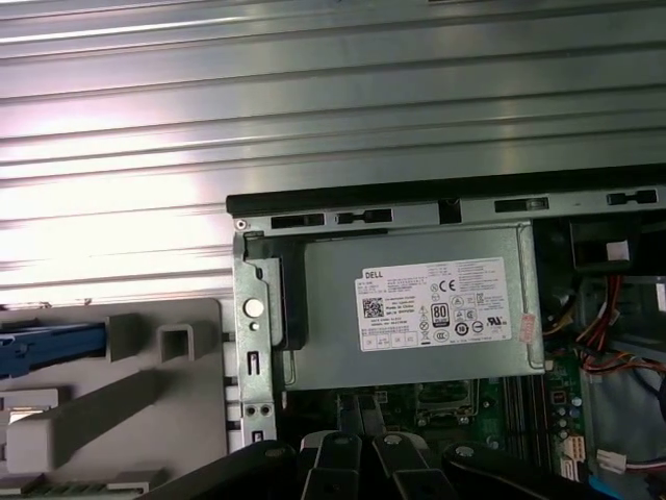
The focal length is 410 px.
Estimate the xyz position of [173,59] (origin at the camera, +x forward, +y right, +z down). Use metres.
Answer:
(0.392, -0.154, -0.188)

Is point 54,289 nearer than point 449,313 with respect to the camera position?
No

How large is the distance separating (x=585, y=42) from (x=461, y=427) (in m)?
0.37

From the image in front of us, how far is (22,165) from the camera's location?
1.287 feet

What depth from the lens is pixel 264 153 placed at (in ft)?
1.26

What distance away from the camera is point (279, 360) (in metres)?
0.21

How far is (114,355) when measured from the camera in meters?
0.34

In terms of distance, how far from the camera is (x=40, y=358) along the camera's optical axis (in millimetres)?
265

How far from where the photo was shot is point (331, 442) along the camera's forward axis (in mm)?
111

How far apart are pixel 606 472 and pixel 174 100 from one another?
511 millimetres

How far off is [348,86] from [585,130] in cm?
22.3

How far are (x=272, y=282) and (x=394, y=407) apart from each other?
0.662 feet

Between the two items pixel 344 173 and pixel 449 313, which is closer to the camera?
pixel 449 313

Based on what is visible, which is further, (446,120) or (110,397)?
(446,120)

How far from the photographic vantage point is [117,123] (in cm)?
39.1

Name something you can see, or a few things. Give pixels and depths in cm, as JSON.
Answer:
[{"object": "power supply", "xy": [416, 314], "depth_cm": 21.2}, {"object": "grey moulded fixture", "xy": [157, 386], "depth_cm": 36.9}]

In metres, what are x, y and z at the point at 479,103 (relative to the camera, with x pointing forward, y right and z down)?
(0.379, 0.135, -0.141)

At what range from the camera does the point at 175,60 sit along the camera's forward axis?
39.2 cm
